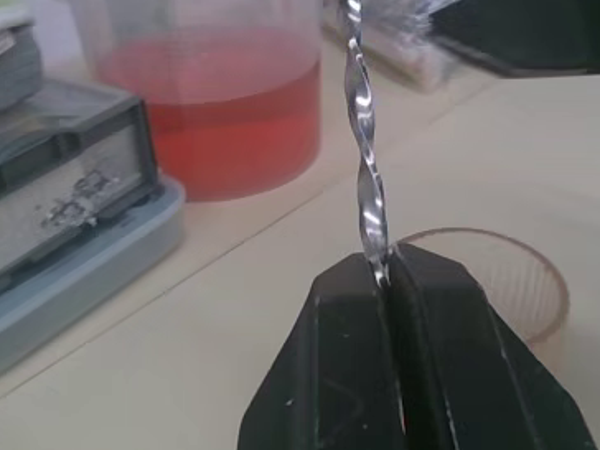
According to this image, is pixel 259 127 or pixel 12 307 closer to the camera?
pixel 12 307

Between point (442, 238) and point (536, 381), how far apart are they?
0.192 metres

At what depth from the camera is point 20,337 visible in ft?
1.072

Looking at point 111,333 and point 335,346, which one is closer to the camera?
point 335,346

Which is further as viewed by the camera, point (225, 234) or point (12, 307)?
point (225, 234)

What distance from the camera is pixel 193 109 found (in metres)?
0.406

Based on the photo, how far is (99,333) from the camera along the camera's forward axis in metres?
0.358

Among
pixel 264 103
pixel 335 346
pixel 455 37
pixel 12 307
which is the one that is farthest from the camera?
pixel 264 103

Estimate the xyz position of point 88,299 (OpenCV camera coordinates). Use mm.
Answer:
(-113, 39, 355)

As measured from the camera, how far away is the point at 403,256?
8.5 centimetres

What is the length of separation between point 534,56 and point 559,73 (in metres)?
0.010

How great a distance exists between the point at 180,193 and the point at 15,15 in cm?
13.2

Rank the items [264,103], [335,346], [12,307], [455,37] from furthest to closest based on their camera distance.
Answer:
1. [264,103]
2. [12,307]
3. [455,37]
4. [335,346]

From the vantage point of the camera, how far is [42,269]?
0.346 meters

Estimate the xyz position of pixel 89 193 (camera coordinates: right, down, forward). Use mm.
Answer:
(-114, -18, 360)

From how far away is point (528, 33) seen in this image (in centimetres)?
17.7

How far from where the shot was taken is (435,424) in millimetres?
61

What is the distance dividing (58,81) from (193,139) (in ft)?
0.290

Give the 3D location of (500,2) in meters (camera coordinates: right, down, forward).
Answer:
(0.055, -0.062, 0.174)

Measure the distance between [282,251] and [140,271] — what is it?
8.7cm

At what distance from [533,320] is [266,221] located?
0.768 feet

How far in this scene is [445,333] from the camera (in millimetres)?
68

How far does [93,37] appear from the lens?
0.402 m
